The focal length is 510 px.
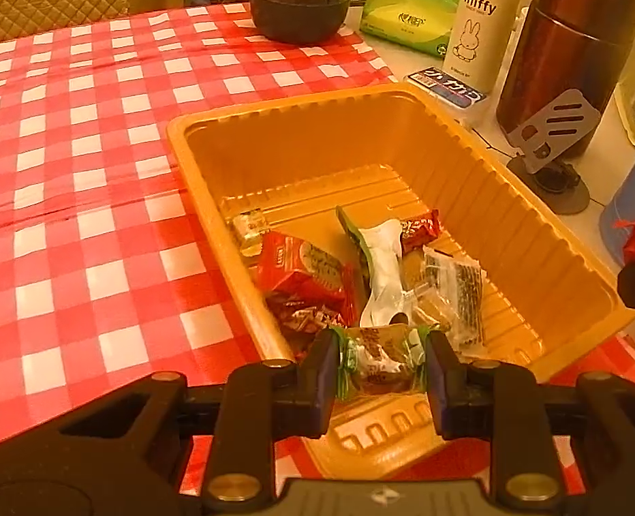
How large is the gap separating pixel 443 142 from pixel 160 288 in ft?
0.774

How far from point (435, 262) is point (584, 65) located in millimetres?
265

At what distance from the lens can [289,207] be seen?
15.26 inches

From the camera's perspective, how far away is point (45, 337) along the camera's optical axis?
28.9cm

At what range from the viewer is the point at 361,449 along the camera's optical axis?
261 mm

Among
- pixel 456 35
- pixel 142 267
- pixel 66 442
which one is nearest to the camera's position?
pixel 66 442

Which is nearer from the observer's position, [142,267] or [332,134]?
[142,267]

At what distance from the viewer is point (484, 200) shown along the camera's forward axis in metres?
0.353

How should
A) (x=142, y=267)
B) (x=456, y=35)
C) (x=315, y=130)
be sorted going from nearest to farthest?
1. (x=142, y=267)
2. (x=315, y=130)
3. (x=456, y=35)

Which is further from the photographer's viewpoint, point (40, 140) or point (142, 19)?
point (142, 19)

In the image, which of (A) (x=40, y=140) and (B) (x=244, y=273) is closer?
(B) (x=244, y=273)

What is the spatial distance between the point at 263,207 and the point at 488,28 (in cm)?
32.5

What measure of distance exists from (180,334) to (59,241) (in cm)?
12.5

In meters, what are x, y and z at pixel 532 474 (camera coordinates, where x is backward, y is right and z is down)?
(-0.062, 0.029, 0.031)

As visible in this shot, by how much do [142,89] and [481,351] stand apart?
0.409 metres

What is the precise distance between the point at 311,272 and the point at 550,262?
0.512 ft

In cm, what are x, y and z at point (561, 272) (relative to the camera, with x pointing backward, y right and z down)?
(-30.3, 15.7, 1.2)

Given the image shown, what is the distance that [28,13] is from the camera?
962mm

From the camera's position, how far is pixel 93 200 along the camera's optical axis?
37.0 centimetres

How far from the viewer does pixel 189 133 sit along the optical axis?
343mm

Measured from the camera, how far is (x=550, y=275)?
31.1 centimetres

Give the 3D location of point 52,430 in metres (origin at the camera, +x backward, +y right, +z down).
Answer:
(-0.073, -0.045, 0.029)

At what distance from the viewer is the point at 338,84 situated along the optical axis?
0.522 m
